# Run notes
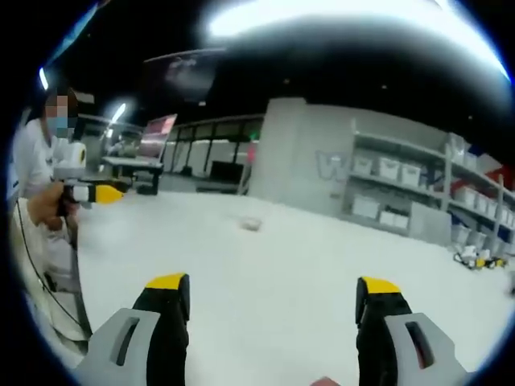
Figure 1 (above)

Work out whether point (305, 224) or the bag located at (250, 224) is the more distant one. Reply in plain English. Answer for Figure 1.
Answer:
Between the bag located at (250, 224) and point (305, 224), the one that lies farther from the camera is point (305, 224).
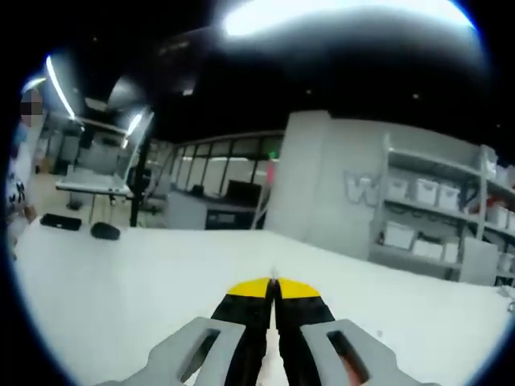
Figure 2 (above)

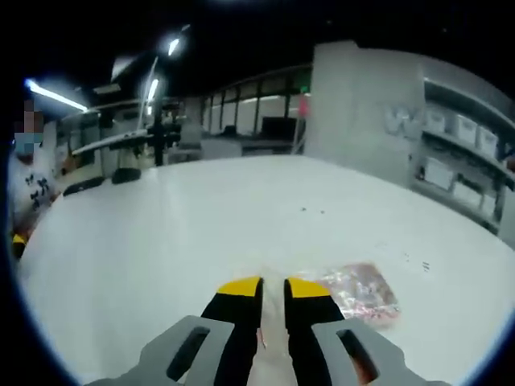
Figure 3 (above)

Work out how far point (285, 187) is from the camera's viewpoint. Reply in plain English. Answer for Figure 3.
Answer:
Measured from the camera, point (285, 187) is 0.41 meters away.
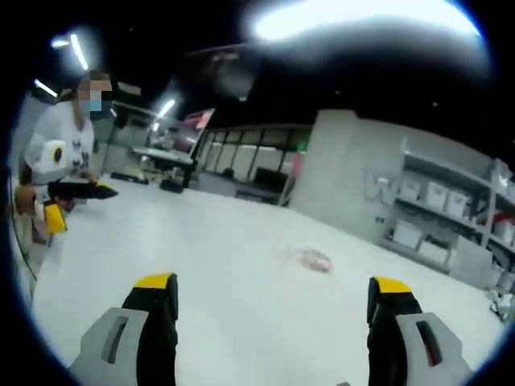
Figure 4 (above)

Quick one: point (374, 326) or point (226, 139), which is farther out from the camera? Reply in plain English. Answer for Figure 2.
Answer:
Checking point (226, 139) against point (374, 326), the farther from the camera turns out to be point (226, 139).
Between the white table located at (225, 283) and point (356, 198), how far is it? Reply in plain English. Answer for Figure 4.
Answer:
As the crow flies, point (356, 198) to the white table located at (225, 283) is 3.48 meters.
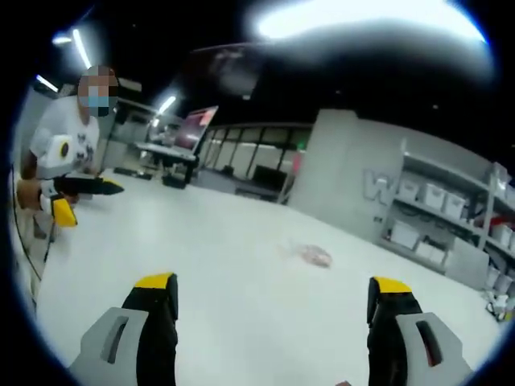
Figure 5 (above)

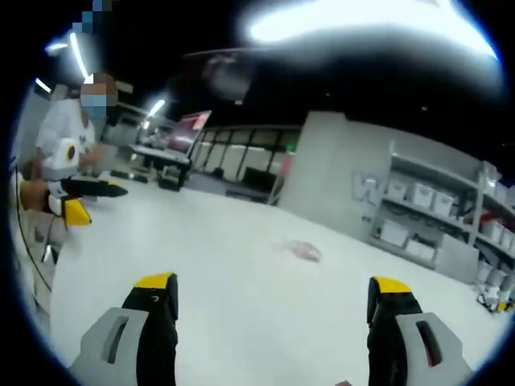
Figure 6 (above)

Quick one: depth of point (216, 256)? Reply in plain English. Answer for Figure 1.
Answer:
From where the picture was taken, point (216, 256) is about 0.28 meters away.
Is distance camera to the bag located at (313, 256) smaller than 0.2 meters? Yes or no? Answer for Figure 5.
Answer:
no
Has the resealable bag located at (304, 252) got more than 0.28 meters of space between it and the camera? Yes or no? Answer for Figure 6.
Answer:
yes
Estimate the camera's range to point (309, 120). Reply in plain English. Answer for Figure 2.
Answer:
The estimated depth of point (309, 120) from the camera is 2.80 meters.
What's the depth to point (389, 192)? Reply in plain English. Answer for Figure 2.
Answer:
As far as I can tell, point (389, 192) is 1.71 meters from the camera.
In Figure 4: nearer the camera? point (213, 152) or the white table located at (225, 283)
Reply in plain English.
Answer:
Looking at point (213, 152) and the white table located at (225, 283), the camera sits closer to the white table located at (225, 283).
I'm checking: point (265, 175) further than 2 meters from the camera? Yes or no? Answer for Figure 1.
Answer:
yes
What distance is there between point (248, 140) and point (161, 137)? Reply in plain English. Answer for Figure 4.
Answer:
A straight line from point (248, 140) to point (161, 137) would be 2.70 meters long.
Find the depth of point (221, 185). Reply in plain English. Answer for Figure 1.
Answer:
Point (221, 185) appears at a camera distance of 2.75 meters.
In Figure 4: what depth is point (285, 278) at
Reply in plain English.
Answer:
From the lens, point (285, 278) is about 0.26 meters away.
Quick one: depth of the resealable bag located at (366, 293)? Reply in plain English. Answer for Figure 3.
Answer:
Looking through the camera, the resealable bag located at (366, 293) is about 0.12 meters away.
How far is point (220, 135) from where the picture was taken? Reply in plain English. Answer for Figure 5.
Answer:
Along the camera's viewing axis, point (220, 135) is 5.72 meters out.
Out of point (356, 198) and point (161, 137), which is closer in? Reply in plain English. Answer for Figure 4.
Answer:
Of point (356, 198) and point (161, 137), the shallower in depth is point (356, 198).
